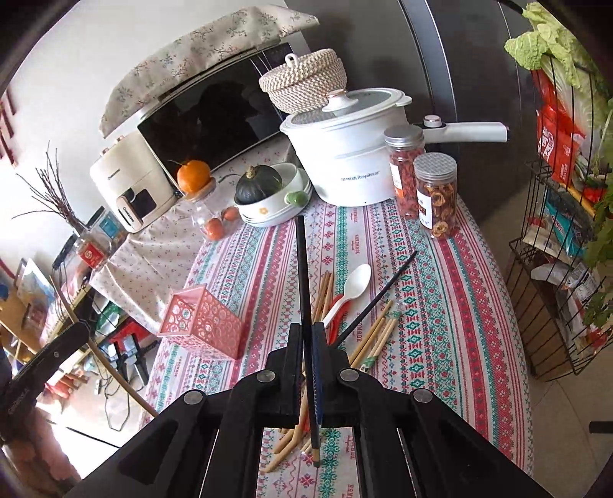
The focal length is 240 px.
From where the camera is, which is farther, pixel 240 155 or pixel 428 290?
pixel 240 155

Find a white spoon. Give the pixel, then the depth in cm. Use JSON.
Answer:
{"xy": [354, 285], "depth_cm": 31.8}

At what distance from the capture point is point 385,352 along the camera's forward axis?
24.8 centimetres

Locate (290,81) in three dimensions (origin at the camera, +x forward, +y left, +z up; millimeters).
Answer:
(307, 31, 320)

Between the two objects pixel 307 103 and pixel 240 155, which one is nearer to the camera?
pixel 307 103

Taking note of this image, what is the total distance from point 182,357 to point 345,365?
37.5cm

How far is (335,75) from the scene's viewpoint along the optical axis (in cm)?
31.4

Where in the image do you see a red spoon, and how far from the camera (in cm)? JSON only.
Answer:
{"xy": [337, 316], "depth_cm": 30.0}

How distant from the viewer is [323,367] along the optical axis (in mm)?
85

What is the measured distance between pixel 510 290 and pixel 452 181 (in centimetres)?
36.0

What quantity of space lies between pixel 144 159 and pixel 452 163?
745 millimetres

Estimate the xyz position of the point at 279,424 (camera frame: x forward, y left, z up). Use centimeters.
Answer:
(6.5, 1.0, -5.1)

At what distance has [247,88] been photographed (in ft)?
1.484

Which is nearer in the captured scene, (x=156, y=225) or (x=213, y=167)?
(x=213, y=167)

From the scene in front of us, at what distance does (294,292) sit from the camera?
0.355 m

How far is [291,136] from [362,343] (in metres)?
0.334

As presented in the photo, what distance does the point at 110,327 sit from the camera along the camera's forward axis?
70.7cm

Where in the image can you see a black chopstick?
[303, 268]

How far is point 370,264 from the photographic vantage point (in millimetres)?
334

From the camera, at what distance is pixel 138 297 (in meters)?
0.676
